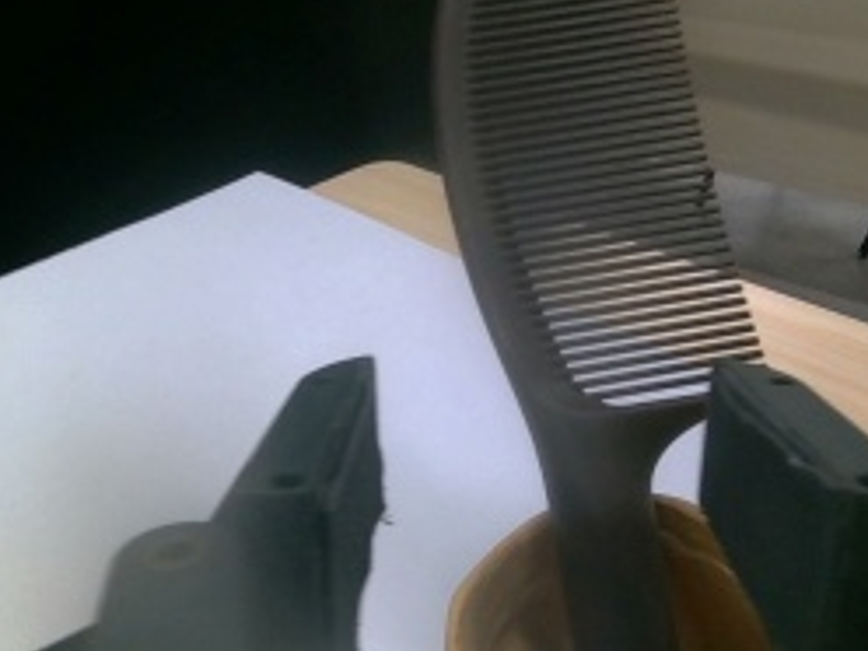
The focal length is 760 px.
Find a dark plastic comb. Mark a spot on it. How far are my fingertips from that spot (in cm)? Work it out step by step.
Where the fingertips would meet: at (534, 414), depth ≈ 11.2 cm
Dark plastic comb: at (572, 141), depth ≈ 12.7 cm
Ahead = object depth − fingertip depth = 12.7 − 11.2 = 1.5 cm
Right of the fingertips ≈ 0.7 cm
Down from the fingertips ≈ -4.5 cm
Straight-line distance = √(ahead² + right² + down²) = √(1.5² + 0.7² + (-4.5)²) = 4.8 cm
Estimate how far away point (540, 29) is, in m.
0.130
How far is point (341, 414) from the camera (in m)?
0.089
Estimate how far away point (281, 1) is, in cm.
110.7
